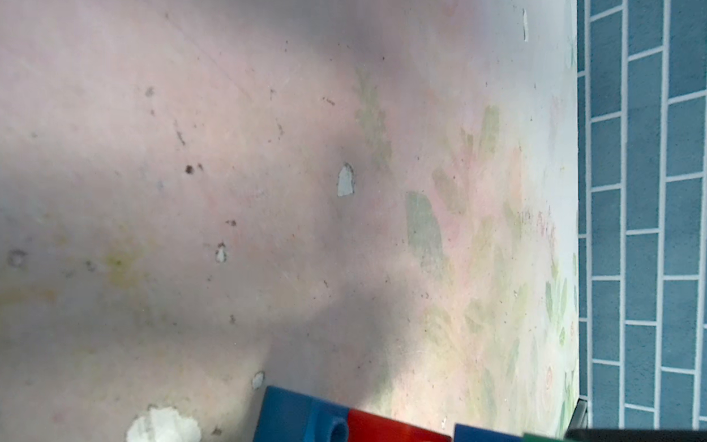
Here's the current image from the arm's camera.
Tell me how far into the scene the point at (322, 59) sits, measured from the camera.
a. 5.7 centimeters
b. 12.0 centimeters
b
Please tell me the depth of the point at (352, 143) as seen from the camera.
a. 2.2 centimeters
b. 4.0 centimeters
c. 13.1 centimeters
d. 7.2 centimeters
c
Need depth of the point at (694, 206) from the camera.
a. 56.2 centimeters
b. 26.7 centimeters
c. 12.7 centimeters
a
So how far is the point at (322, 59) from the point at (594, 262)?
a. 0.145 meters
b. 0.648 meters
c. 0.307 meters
b
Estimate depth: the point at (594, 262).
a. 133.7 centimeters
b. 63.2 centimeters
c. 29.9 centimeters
b
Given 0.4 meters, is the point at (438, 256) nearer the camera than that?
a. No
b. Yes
b
